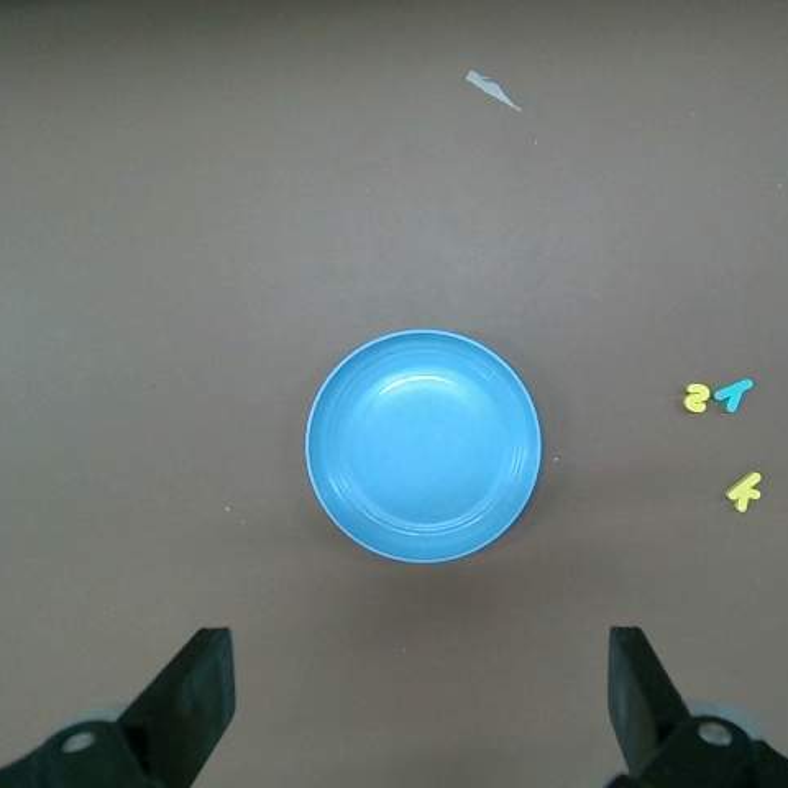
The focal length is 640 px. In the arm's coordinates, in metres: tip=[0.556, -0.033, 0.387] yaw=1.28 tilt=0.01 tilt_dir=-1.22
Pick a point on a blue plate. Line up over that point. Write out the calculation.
Blue plate: pixel (422, 439)
Where the gripper would land: (455, 431)
Error right in the picture ≈ -0.028 m
Error up in the picture ≈ -0.006 m
Picture right, in the arm's axes = (cos(yaw), sin(yaw)) = (cos(1.28), sin(1.28)) = (0.287, 0.958)
Picture up, in the arm's axes = (-sin(yaw), cos(yaw)) = (-0.958, 0.287)
Move = error right * picture right + error up * picture up = -0.028 * (0.287, 0.958) + (-0.006) * (-0.958, 0.287) = (-0.002, -0.029) m
Target = tip + move = (0.556, -0.033) + (-0.002, -0.029) = (0.554, -0.062) m
Distance to move = sqrt((-0.002)^2 + (-0.029)^2) = 0.029 m
Lined up to begin with (within 0.02 m)? 0.029 >= 0.02, so no
